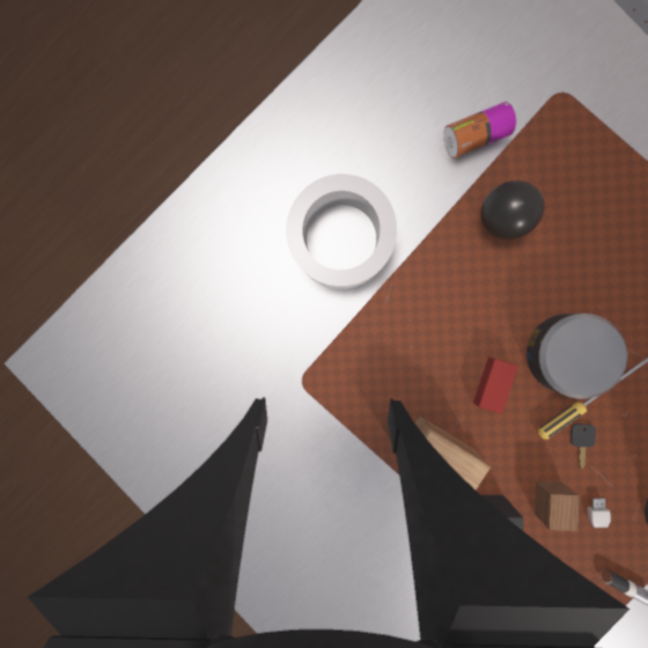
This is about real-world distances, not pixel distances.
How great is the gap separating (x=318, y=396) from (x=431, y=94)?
34.9 centimetres

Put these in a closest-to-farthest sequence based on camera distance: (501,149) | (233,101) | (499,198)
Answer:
1. (499,198)
2. (501,149)
3. (233,101)

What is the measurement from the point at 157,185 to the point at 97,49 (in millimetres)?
500

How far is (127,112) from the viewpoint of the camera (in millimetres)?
1236

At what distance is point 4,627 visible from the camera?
1323 millimetres

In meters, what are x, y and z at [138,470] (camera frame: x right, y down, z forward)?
(-0.215, 0.169, 0.423)

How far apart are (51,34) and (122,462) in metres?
1.564

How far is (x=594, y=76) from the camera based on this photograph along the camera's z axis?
0.384 metres

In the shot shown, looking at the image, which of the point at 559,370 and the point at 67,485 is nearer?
the point at 559,370

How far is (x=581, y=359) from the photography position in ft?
1.182

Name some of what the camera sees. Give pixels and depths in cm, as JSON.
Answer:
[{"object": "key", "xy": [582, 439], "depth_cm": 39.4}, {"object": "battery", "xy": [479, 130], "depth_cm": 36.1}, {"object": "can", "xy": [576, 354], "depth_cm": 36.0}, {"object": "block", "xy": [495, 385], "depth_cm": 38.2}, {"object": "ball", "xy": [512, 210], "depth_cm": 34.0}, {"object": "screwdriver", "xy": [572, 413], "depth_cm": 38.4}]

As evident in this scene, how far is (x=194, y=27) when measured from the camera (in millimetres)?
1215

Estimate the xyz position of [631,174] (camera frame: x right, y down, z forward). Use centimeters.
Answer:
(32.4, -15.8, 38.5)

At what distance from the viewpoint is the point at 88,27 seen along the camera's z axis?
1.233 meters

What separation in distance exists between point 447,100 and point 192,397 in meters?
0.430

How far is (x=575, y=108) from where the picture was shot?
0.386 m

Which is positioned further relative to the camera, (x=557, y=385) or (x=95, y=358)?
(x=95, y=358)

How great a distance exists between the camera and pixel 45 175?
1.258 meters
